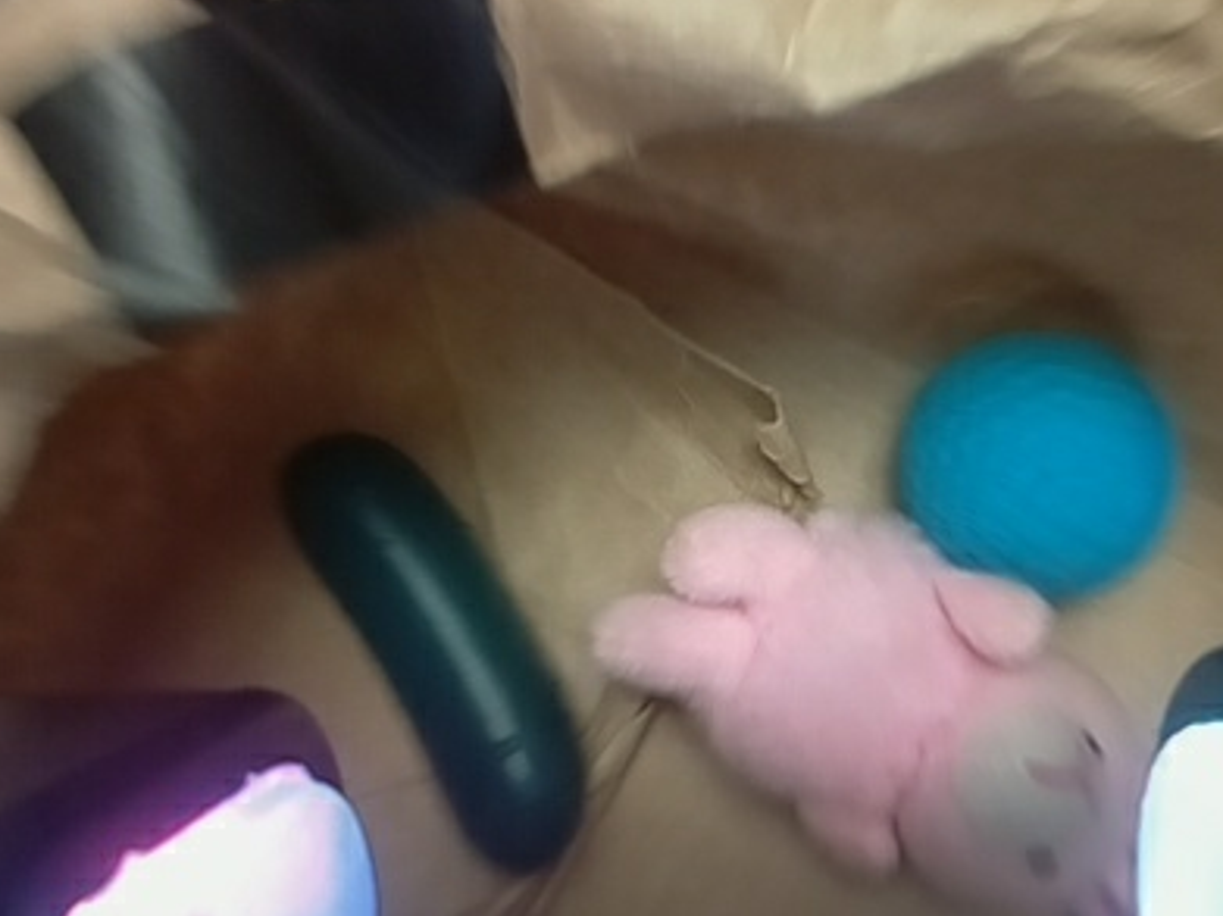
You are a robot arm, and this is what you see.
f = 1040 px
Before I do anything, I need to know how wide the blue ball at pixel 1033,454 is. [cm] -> 3.9 centimetres
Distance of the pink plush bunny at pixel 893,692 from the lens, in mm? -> 138 millimetres
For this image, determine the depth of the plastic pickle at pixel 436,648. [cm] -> 15.1 centimetres
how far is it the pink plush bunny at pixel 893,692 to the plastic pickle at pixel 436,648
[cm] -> 6.6 centimetres
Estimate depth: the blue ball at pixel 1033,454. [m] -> 0.142 metres
